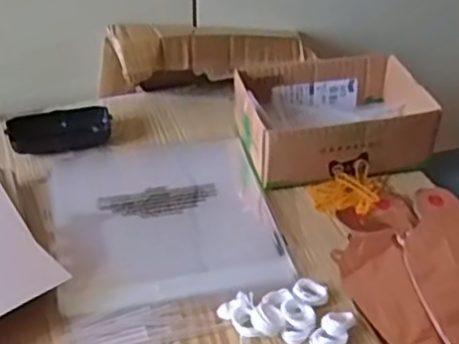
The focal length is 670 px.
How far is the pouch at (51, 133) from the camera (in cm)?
72.4
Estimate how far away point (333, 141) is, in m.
0.667
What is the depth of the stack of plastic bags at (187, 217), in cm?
63.6
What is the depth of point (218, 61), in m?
0.756
